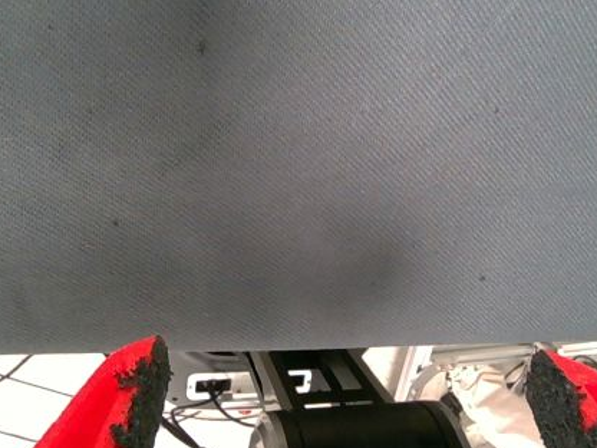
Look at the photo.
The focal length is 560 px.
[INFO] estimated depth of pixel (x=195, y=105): 12.2 cm
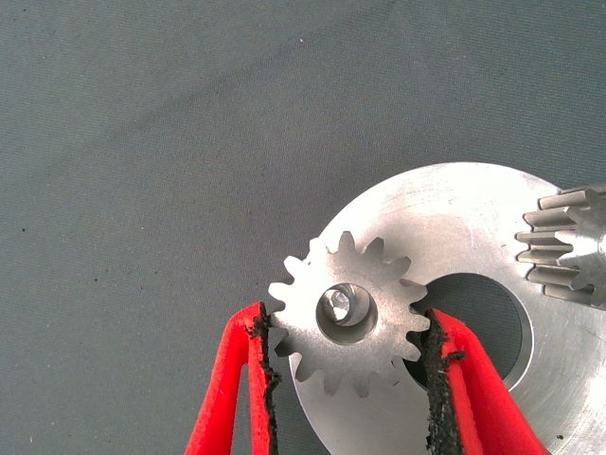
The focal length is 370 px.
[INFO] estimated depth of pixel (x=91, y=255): 15.4 cm
